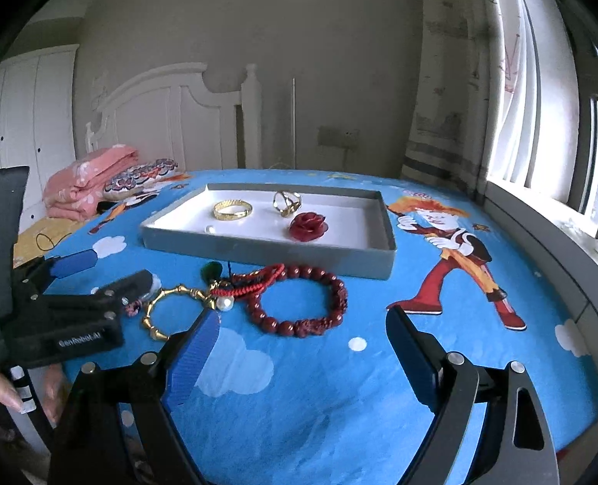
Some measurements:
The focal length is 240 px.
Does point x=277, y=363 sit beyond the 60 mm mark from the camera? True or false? true
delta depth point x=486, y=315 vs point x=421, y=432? Estimated 72 mm.
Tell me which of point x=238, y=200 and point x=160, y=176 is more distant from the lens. Point x=160, y=176 is further.
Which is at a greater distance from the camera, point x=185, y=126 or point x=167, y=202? Looks like point x=185, y=126.
